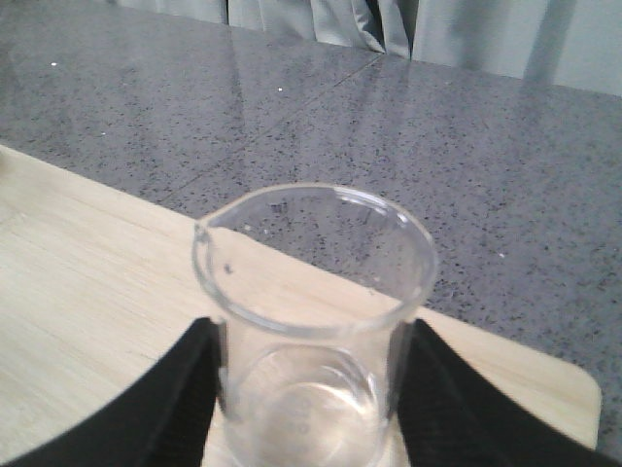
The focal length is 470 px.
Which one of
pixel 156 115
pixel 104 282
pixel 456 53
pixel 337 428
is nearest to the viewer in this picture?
pixel 337 428

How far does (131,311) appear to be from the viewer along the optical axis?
176 millimetres

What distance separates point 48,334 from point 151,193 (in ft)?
0.391

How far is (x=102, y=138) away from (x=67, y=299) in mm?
178

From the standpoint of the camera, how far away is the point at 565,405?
0.146m

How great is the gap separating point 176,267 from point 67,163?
0.153 m

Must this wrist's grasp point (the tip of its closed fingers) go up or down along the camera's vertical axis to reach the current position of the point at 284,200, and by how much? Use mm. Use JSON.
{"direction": "up", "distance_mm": 39}

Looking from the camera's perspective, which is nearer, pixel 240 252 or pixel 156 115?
pixel 240 252

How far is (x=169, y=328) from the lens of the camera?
0.170 m

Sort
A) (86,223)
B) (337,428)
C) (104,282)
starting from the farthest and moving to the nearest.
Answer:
(86,223) → (104,282) → (337,428)

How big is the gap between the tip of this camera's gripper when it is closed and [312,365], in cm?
2.6

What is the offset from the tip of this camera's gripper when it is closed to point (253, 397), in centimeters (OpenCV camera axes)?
(-1.8, 1.7, 1.6)

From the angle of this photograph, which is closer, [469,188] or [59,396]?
[59,396]

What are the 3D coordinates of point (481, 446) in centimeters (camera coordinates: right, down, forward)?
(2.3, 3.1, 6.6)

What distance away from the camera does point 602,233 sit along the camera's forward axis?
0.250 metres

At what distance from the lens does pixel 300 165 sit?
0.303 metres

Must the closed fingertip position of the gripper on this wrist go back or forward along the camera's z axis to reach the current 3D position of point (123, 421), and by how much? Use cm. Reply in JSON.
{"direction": "back", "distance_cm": 4.5}

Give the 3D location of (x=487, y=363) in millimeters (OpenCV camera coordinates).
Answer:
(57, 46, 158)

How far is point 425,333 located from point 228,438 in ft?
0.230

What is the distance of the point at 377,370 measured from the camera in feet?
0.462

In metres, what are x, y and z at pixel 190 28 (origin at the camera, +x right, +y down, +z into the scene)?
(-0.143, -0.225, 0.555)

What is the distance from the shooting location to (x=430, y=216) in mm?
260

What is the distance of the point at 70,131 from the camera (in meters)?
0.336

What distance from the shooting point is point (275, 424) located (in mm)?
135

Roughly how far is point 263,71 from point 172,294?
30.9 centimetres

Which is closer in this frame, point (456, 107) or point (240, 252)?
point (240, 252)

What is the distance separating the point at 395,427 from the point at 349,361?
2.5 cm
